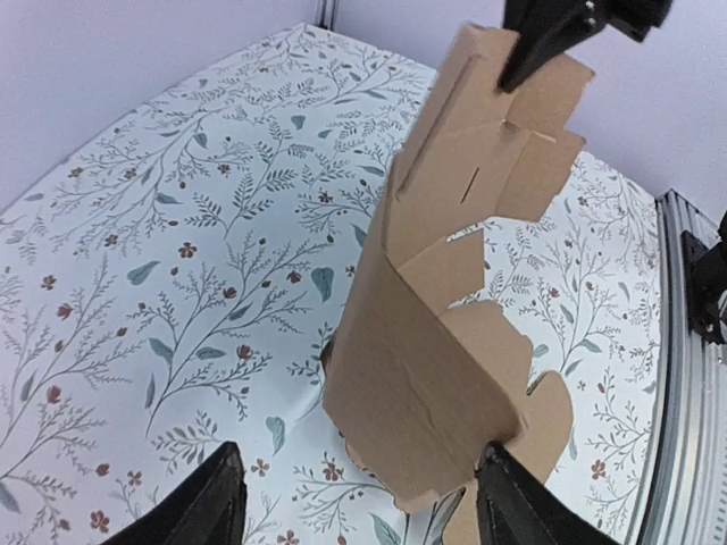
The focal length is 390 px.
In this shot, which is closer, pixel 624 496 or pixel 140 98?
pixel 624 496

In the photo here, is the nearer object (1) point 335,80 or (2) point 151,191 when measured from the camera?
(2) point 151,191

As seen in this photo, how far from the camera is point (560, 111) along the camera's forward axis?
20.0cm

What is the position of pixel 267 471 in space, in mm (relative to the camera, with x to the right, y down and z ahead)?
(-64, 141, 236)

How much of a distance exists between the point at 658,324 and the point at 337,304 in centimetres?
37.8

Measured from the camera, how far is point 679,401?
311mm

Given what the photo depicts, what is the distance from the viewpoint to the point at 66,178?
13.49 inches

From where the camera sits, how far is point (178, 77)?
0.46 m

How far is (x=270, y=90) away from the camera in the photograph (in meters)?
0.47

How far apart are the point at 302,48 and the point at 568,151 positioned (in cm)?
49.3

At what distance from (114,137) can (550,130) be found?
18.02 inches

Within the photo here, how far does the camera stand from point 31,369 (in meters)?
0.23

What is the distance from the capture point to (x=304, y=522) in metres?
0.22

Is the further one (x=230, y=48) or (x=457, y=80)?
(x=230, y=48)

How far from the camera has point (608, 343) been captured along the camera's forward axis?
33.8 centimetres

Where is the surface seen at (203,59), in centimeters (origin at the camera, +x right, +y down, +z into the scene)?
(-23.0, -30.3, 48.2)

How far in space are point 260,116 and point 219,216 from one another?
0.541 feet

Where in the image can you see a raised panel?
[432,341]
